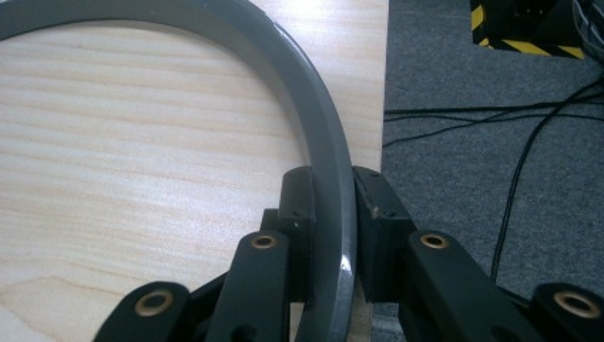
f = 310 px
Going straight from the surface at (17,94) to the surface at (136,231) covers 0.098 m.
From the lens, the surface at (465,50) is about 1.030 m away.
The depth of the surface at (17,200) is 0.124 m.
distance from the surface at (17,200) to the surface at (465,50) is roughly 1.196 m
distance from the surface at (580,61) to the surface at (423,37) is roughly 0.498 m
From where the picture was taken, the surface at (436,66) is about 1.003 m away.
The surface at (17,94) sits 0.147 m from the camera.
Of the surface at (580,61) and the surface at (136,231), the camera is closer to the surface at (136,231).
